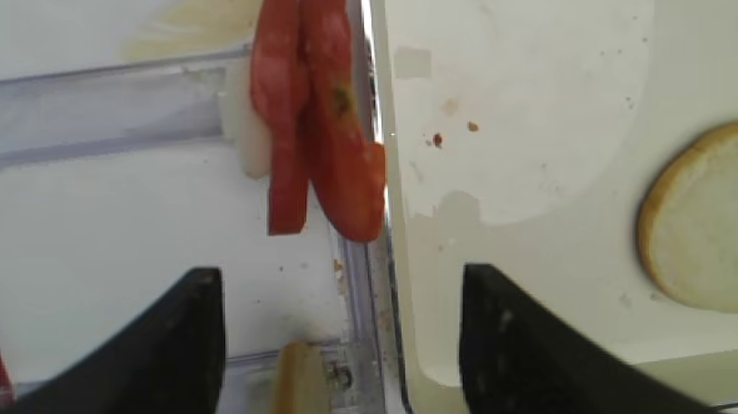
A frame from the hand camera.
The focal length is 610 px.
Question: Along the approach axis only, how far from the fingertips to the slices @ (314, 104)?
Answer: 91 mm.

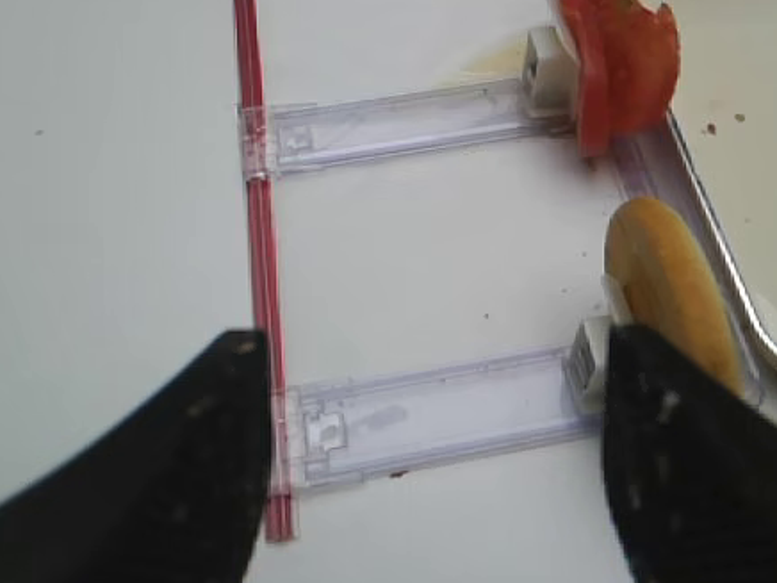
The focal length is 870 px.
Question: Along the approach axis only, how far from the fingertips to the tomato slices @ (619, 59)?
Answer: 256 mm.

